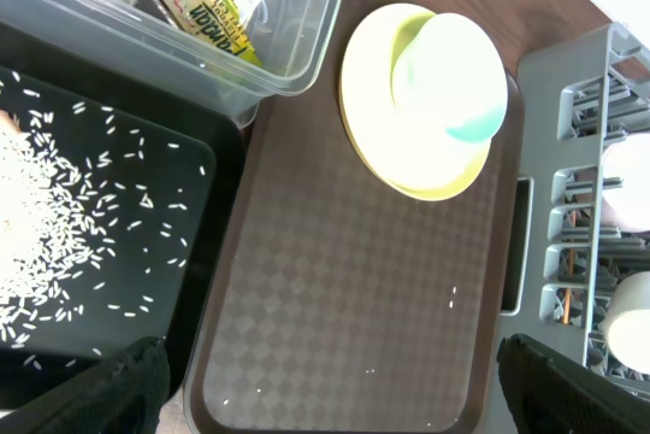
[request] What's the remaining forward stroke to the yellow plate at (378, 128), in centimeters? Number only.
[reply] 28.6
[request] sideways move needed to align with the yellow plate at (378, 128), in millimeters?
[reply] right 42
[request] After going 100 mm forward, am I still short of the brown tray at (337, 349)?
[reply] yes
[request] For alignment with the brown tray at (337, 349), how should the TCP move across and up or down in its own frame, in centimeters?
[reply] right 0.5, down 17.2
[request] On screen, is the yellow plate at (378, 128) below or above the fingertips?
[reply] above
